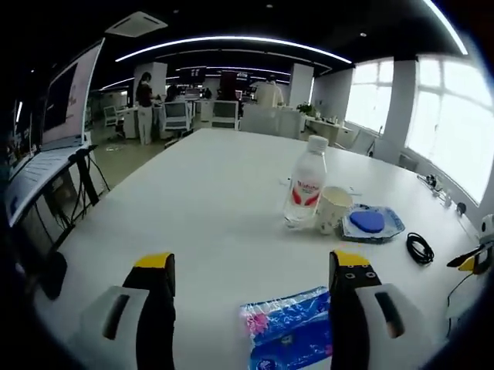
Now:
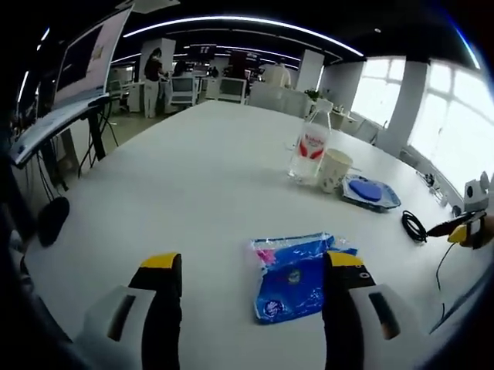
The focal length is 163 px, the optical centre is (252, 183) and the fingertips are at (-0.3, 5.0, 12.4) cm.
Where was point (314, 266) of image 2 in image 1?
[308, 329]
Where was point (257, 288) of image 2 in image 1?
[248, 359]
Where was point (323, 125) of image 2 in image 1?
[317, 166]
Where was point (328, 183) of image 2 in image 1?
[326, 226]
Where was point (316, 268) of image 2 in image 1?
[309, 330]
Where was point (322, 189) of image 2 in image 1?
[320, 231]
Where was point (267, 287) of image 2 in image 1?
[259, 352]
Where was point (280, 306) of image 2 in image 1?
[273, 364]
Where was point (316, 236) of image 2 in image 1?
[311, 292]
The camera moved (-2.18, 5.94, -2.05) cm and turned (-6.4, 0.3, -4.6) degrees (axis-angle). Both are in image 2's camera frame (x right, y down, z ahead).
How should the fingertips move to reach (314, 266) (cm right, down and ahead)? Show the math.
In image 1: (308, 329)
Lens distortion: too large to triangulate
Estimated depth ≈ 15.7 cm
Right of the camera ≈ 7.0 cm
Down from the camera ≈ 9.4 cm
Offset = (right, down, depth) - fingertips = (7.0, 9.4, 15.7) - (-0.3, 5.0, 12.4) = (7.3, 4.4, 3.3) cm
Would closing now pinch that exact spot? no
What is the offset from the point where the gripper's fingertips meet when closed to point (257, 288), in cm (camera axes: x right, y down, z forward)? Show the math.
In image 1: (248, 359)
Lens distortion: too large to triangulate
Estimated depth ≈ 13.8 cm
Right of the camera ≈ 0.5 cm
Down from the camera ≈ 10.6 cm
Offset = (right, down, depth) - fingertips = (0.5, 10.6, 13.8) - (-0.3, 5.0, 12.4) = (0.8, 5.6, 1.4) cm
Would closing now pinch that exact spot? no
